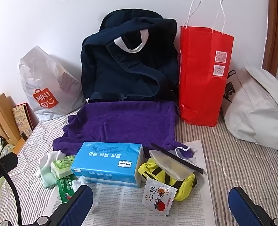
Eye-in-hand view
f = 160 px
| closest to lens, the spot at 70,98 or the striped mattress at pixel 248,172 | the striped mattress at pixel 248,172 |
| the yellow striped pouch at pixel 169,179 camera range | 27.9 cm |
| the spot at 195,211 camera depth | 25.1 cm |
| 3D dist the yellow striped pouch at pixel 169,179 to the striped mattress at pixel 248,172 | 20.6 cm |
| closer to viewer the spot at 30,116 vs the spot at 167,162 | the spot at 167,162 |
